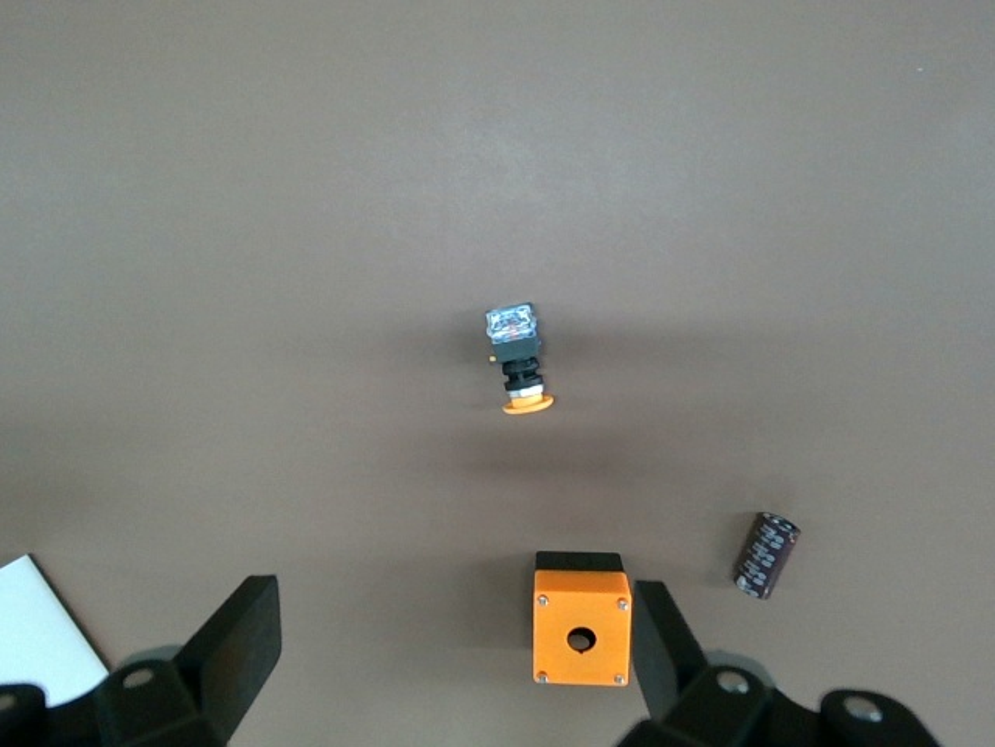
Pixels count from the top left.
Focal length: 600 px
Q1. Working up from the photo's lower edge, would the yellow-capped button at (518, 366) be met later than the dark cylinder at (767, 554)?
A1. yes

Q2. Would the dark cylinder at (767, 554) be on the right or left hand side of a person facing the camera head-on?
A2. left

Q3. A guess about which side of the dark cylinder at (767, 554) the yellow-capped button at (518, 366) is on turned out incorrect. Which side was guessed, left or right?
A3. right

